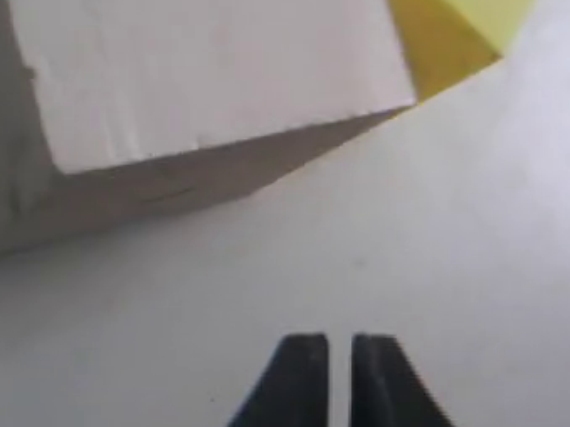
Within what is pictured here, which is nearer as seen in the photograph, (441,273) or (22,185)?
(22,185)

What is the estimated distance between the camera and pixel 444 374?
10.38 inches

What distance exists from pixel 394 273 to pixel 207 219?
0.213 ft

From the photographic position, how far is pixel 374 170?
0.873 feet

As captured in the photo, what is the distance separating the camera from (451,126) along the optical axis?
0.29m

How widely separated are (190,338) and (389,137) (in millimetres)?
95

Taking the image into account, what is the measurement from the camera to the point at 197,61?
15.1 cm

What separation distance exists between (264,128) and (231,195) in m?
0.08

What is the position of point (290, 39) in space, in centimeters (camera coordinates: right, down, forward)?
(0.1, -3.4, 16.1)

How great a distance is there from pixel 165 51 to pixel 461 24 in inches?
3.86

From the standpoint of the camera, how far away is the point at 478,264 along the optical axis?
279 millimetres

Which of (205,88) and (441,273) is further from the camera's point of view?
(441,273)

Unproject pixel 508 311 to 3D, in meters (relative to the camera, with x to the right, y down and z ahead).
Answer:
(0.077, 0.034, 0.281)

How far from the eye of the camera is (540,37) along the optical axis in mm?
317

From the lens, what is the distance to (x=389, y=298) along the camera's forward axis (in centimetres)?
25.9

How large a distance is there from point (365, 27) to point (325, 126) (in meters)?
0.02

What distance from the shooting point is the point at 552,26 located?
1.056ft

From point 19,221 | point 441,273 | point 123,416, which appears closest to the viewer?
point 19,221

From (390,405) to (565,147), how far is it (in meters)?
0.24

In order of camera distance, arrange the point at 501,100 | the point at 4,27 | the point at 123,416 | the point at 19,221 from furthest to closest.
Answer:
the point at 501,100 > the point at 123,416 > the point at 19,221 > the point at 4,27

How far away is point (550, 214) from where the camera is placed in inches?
11.83

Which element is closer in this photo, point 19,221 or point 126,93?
point 126,93

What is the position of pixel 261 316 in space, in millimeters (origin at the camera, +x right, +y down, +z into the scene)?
(-7, 29, 237)
